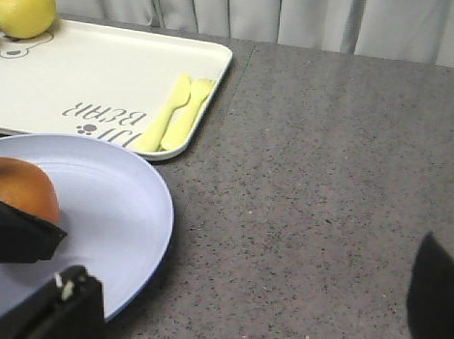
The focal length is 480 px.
Q1. From the wrist camera view, how far is the plate at x=115, y=203 from the fingertips?
A1. about 0.305 metres

